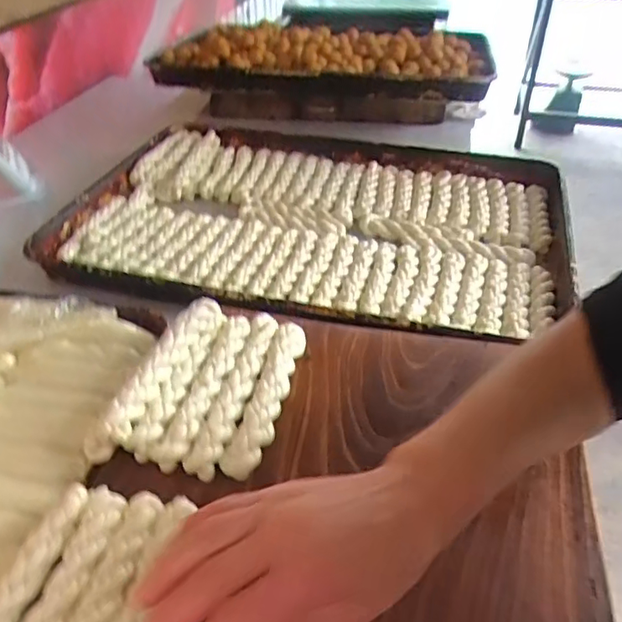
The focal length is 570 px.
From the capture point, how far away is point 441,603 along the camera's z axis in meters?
0.33

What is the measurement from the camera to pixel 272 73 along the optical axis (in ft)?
3.01

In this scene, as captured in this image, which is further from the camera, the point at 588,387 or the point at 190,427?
the point at 190,427

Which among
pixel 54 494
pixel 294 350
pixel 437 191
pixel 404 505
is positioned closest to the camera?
pixel 404 505

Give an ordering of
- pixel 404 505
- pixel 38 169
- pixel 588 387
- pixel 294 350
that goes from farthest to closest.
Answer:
pixel 38 169 > pixel 294 350 > pixel 588 387 > pixel 404 505

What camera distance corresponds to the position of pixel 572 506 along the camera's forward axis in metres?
0.39

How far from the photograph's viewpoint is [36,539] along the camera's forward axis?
348mm

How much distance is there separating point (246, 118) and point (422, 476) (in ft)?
2.95

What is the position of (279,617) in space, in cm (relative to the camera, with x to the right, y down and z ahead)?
(-1.5, 14.1, 26.2)

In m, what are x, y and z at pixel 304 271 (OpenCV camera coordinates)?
(-0.007, -0.046, 0.654)

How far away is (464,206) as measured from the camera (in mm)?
763

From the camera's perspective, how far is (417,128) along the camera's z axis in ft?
3.32

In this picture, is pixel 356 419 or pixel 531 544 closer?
pixel 531 544

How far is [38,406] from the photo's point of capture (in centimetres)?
47.3

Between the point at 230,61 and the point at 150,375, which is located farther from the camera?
the point at 230,61

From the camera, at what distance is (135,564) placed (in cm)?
33.9

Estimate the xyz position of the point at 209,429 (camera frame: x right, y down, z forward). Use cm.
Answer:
(-7.3, 8.6, 41.2)

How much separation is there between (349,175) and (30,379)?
531mm

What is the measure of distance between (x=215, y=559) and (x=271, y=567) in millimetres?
30

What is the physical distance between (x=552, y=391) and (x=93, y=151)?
0.97 metres

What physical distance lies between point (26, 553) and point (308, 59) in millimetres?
848

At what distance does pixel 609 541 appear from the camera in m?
1.25

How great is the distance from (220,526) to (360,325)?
282 millimetres
